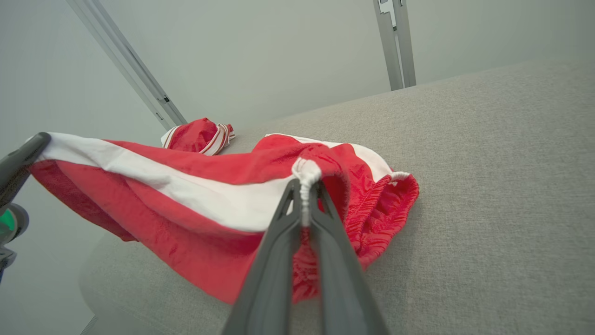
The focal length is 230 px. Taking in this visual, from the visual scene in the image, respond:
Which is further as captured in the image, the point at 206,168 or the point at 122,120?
the point at 122,120

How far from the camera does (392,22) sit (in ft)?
2.04

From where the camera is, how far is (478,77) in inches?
14.31

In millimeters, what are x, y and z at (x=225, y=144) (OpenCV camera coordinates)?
(-171, -54, 542)

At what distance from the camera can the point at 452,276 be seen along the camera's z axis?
0.17 m

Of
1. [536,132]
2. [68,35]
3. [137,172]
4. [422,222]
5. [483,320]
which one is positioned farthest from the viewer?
[68,35]

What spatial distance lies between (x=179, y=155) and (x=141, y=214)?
56mm

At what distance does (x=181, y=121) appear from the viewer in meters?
1.11

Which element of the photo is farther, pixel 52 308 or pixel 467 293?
pixel 52 308

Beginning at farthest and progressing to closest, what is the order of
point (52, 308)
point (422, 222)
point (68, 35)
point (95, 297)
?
point (68, 35), point (52, 308), point (95, 297), point (422, 222)

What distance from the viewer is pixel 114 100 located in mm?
860

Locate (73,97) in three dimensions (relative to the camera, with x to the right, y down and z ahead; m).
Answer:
(-0.762, -0.234, 0.747)

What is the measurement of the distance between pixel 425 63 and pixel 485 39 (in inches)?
5.73

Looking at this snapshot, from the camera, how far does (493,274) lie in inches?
6.25

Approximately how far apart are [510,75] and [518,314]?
0.35 meters

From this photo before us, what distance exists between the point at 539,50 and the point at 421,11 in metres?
0.30

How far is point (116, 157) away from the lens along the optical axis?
0.618 ft

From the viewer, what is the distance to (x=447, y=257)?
0.18 m

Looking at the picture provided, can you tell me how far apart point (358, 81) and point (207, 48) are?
0.57 m

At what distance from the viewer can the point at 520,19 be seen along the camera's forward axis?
1.695 feet

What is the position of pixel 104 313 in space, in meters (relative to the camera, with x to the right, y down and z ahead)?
(-0.307, 0.234, 0.350)

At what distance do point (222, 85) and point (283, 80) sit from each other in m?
0.27

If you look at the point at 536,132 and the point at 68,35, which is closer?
the point at 536,132
